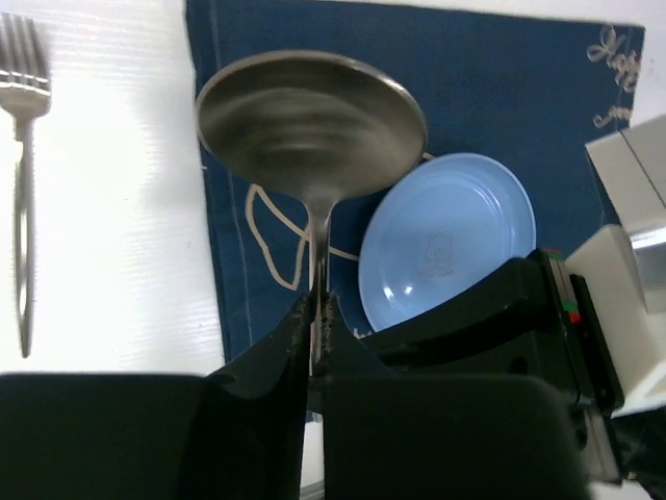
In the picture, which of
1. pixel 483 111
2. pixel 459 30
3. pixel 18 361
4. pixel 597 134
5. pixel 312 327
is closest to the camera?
pixel 312 327

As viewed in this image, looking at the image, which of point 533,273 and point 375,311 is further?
point 375,311

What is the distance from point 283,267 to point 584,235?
367mm

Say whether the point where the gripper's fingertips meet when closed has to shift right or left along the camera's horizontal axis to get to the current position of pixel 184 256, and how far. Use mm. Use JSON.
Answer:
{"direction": "left", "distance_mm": 109}

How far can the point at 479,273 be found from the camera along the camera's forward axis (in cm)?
42.9

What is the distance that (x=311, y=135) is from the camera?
0.387 ft

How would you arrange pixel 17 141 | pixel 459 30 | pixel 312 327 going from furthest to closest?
pixel 459 30, pixel 17 141, pixel 312 327

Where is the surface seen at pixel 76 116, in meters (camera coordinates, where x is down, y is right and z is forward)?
(-0.091, -0.170, 0.269)

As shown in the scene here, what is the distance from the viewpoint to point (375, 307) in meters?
0.375

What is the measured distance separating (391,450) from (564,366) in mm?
120

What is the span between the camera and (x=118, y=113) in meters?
0.277

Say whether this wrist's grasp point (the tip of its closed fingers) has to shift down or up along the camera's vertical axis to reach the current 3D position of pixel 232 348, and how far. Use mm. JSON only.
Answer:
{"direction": "down", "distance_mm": 64}

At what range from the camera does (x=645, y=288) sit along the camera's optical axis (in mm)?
117

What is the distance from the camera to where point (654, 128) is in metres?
0.111

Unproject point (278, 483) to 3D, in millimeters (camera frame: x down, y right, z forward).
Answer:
(40, -9, 70)

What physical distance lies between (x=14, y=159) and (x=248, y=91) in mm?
238

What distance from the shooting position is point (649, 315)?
0.123 m

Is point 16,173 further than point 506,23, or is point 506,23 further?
point 506,23

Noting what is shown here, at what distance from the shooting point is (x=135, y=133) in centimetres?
28.4

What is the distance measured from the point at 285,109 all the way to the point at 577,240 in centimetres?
47.3

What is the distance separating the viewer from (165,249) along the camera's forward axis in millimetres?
311

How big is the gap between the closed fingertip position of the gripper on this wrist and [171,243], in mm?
201

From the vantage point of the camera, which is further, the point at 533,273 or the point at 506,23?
the point at 506,23

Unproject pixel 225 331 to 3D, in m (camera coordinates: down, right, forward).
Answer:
(0.065, -0.091, 0.344)

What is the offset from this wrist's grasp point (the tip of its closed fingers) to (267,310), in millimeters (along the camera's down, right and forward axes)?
(32, -50, 203)

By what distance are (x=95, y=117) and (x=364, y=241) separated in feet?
0.709

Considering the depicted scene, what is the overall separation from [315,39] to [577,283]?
259 millimetres
